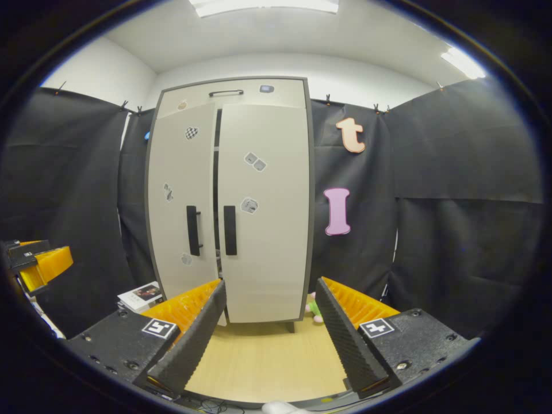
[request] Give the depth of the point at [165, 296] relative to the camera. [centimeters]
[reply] 50 centimeters
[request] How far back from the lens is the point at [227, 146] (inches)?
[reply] 17 inches
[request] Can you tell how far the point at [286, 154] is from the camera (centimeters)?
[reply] 48 centimeters
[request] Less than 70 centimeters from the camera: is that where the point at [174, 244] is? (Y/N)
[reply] Y
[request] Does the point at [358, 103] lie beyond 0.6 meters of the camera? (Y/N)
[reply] Y
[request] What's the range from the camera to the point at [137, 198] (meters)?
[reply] 0.90 meters
